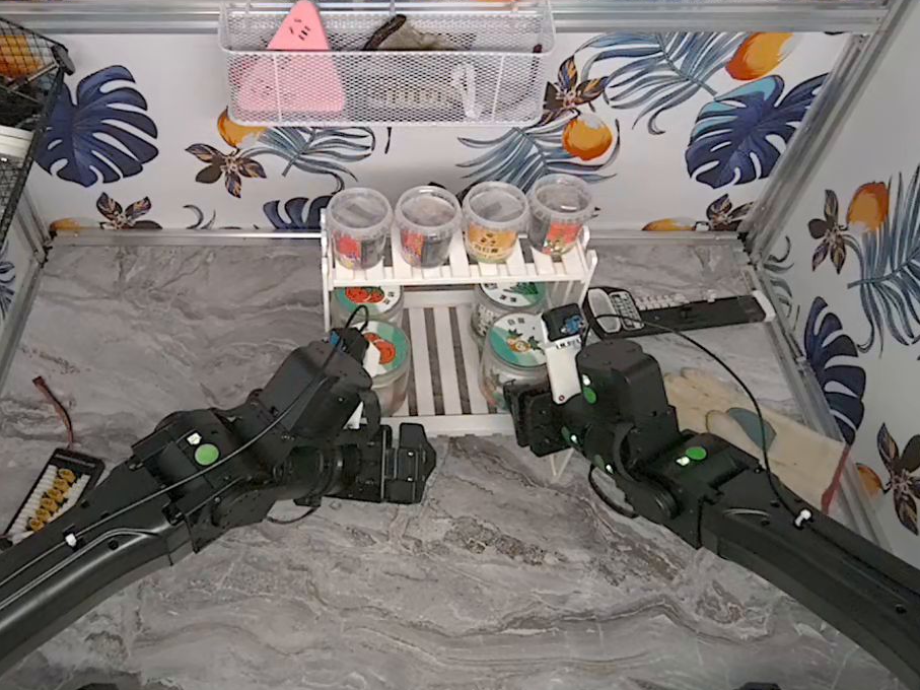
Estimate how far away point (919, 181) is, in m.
0.92
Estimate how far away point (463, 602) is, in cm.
87.7
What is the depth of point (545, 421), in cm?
75.2
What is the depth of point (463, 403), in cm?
89.0
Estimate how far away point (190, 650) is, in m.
0.84
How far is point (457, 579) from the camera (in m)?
0.89
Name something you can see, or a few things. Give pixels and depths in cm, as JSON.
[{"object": "clear jar", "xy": [562, 207], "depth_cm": 79.8}, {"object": "clear jar", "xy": [496, 214], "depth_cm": 79.5}]
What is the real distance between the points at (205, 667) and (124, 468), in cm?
44.1
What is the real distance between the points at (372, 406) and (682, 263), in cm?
84.6
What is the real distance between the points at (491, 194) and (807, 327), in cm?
65.1
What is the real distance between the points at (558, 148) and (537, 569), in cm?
61.8
